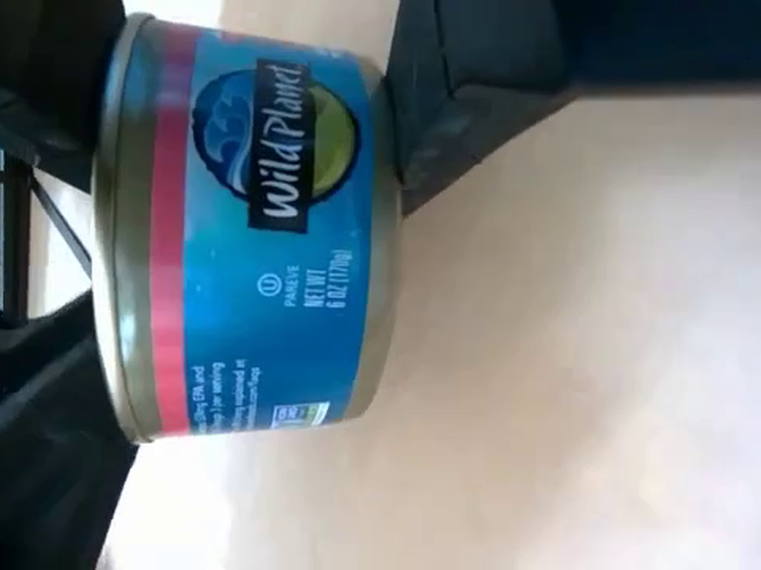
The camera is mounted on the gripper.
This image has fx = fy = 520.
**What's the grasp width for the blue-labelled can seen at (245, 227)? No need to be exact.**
4 centimeters.

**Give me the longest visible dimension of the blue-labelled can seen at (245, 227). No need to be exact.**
7 centimeters.

